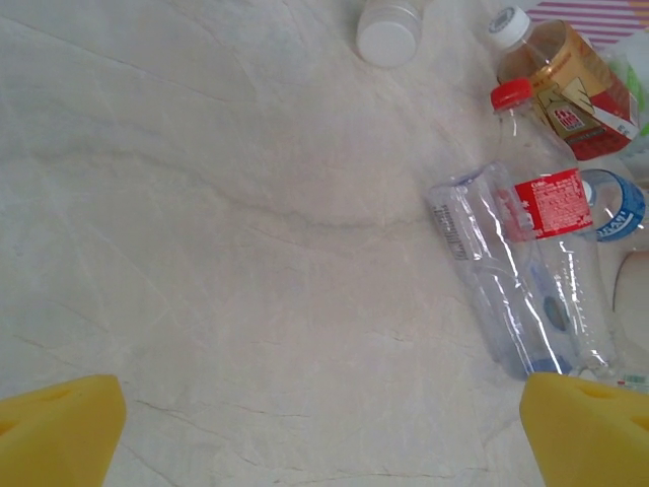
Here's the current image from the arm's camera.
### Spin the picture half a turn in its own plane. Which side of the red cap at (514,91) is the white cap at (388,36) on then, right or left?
right

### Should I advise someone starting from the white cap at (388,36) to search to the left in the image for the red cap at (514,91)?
no

